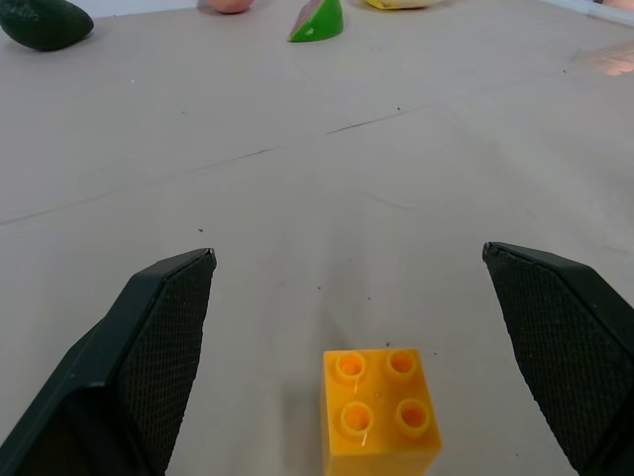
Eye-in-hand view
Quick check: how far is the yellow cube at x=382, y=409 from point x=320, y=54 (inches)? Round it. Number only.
16
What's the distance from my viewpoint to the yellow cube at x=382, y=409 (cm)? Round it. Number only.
12
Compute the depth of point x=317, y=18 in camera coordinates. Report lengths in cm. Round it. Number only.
44
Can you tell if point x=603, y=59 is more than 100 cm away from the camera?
No
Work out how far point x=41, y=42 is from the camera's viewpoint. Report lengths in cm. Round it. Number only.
41
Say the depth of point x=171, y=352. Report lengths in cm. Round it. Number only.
7
